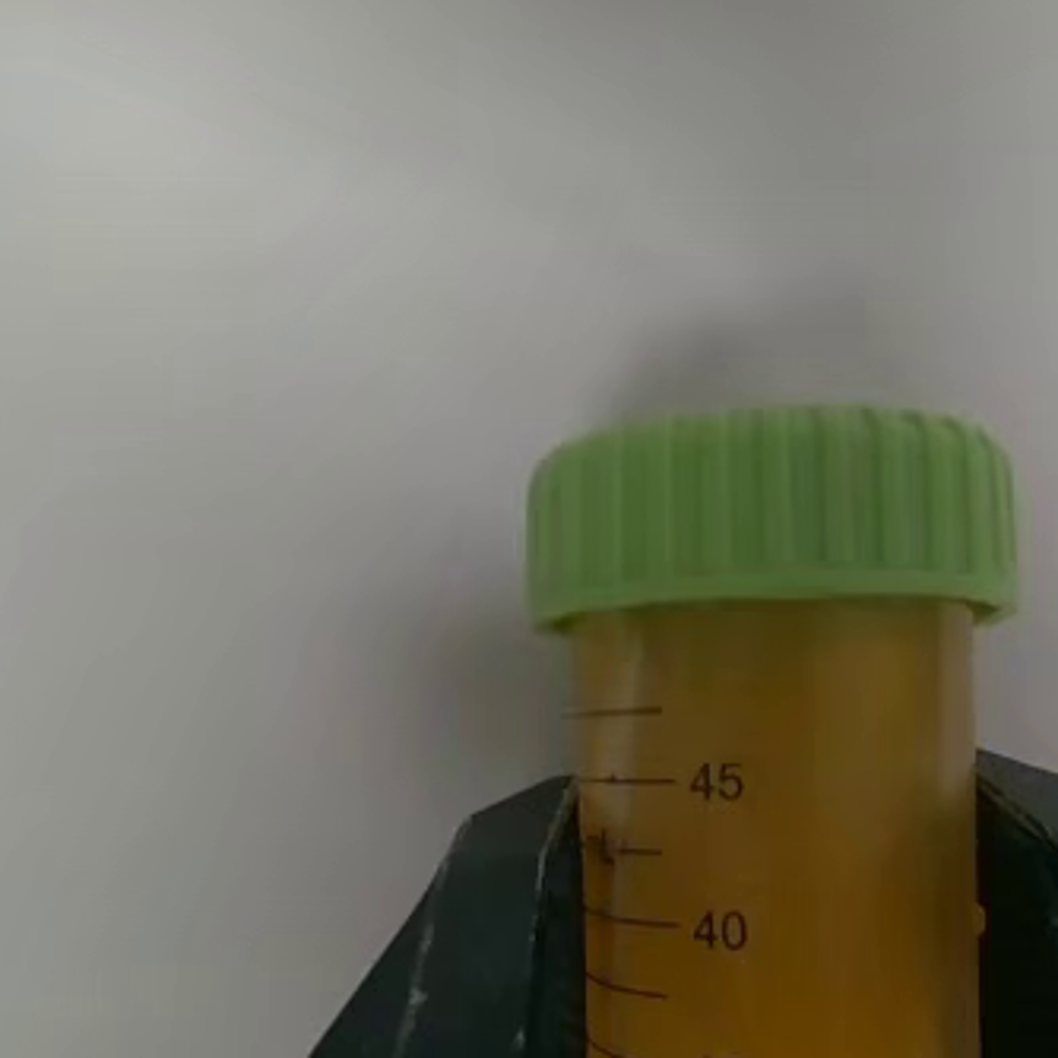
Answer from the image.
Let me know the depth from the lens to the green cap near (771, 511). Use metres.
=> roughly 0.079 m
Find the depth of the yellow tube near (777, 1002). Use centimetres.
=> roughly 8.0 cm
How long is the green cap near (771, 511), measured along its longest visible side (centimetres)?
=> roughly 3.4 cm
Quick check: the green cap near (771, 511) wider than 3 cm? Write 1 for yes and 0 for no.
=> 0
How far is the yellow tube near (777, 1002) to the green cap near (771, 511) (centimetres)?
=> roughly 3.1 cm
